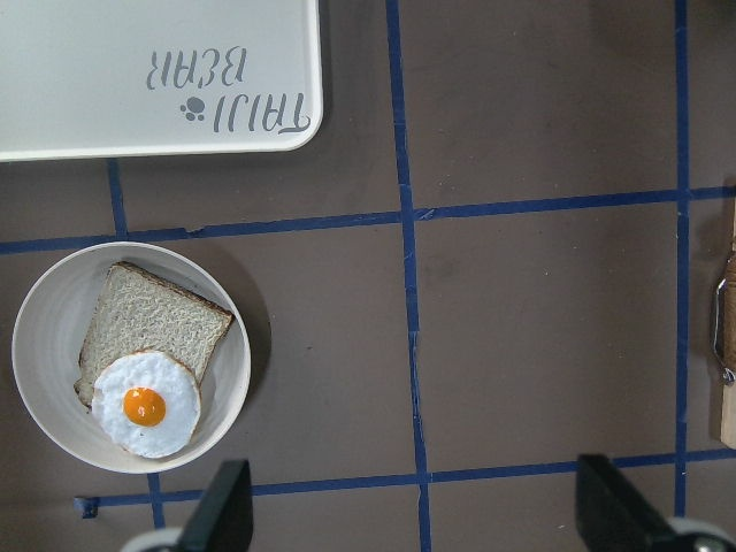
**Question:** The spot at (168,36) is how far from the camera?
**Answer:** Around 17.1 inches.

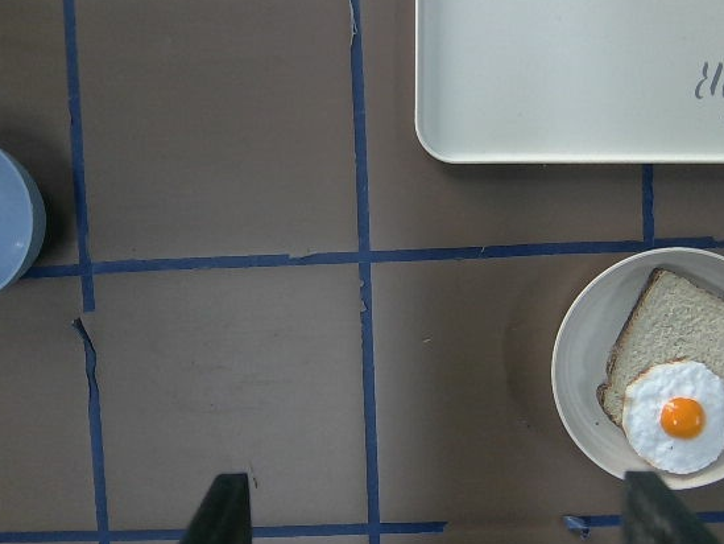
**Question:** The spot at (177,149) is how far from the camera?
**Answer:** Around 20.6 inches.

